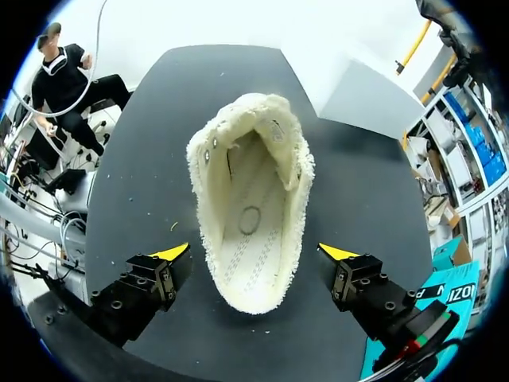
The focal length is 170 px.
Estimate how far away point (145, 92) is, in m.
0.255
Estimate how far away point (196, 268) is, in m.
0.156
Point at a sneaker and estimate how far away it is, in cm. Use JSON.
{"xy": [250, 200], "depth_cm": 18.7}
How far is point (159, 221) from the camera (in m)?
0.169
